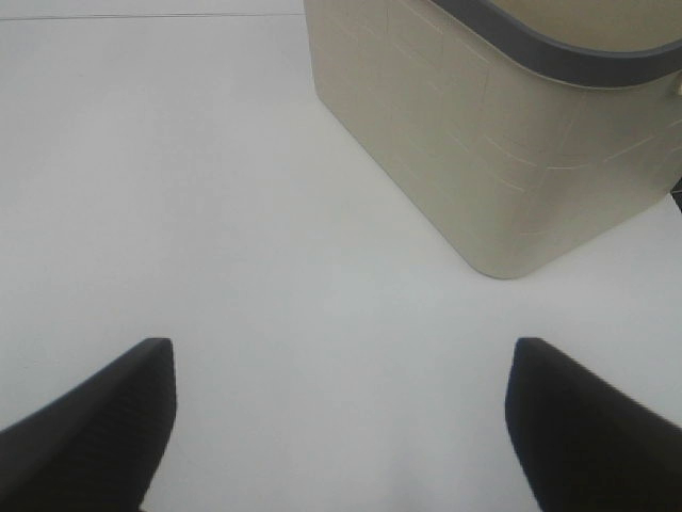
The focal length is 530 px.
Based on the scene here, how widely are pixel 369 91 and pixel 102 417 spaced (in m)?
0.402

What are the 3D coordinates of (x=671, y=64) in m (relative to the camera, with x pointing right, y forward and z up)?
(0.164, 0.267, 0.086)

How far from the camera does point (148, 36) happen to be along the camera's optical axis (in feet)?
2.174

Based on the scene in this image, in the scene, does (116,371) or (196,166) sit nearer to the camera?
(116,371)

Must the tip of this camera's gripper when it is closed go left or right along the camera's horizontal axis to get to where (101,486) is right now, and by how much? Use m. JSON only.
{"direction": "left", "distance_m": 0.039}

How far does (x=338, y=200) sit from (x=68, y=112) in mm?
313

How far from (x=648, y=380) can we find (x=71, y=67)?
2.137 ft

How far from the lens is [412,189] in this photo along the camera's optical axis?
1.525 ft

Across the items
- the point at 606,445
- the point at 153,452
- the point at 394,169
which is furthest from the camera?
the point at 394,169

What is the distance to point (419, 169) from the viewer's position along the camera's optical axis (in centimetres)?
43.6

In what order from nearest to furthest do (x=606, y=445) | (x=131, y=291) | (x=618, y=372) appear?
(x=606, y=445), (x=618, y=372), (x=131, y=291)

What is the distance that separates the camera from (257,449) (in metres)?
0.348

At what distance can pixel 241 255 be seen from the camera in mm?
448

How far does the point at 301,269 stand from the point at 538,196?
194mm

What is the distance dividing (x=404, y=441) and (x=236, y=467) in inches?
4.30

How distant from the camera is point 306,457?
0.344 meters

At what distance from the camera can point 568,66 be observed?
0.846 feet

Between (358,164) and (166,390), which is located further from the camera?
(358,164)

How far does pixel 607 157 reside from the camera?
333mm

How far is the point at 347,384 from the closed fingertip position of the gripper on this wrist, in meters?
0.265

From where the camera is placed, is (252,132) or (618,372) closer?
(618,372)

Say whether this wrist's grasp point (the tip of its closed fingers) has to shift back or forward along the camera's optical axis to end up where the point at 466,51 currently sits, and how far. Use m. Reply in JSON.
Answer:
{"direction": "forward", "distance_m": 0.190}

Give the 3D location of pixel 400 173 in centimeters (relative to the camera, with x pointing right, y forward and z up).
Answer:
(5.2, 47.5, 5.7)

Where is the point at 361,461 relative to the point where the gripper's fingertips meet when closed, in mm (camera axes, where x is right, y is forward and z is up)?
(13, 222, -111)

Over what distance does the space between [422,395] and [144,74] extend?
0.475 metres

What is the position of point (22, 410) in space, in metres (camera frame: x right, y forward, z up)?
(-0.217, 0.367, -0.117)

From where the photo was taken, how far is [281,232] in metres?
0.464
